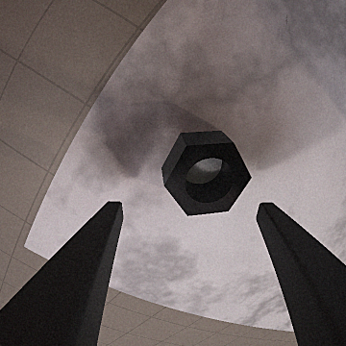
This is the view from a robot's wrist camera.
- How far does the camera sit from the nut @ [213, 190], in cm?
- Around 12.8 cm.
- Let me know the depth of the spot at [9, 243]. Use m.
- Around 0.146 m.
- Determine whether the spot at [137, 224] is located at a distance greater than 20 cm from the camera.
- No.
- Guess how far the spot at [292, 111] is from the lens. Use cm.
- Around 12.3 cm.
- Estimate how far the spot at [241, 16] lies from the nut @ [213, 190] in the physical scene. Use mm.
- Around 94 mm.
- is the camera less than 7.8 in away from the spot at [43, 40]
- Yes.
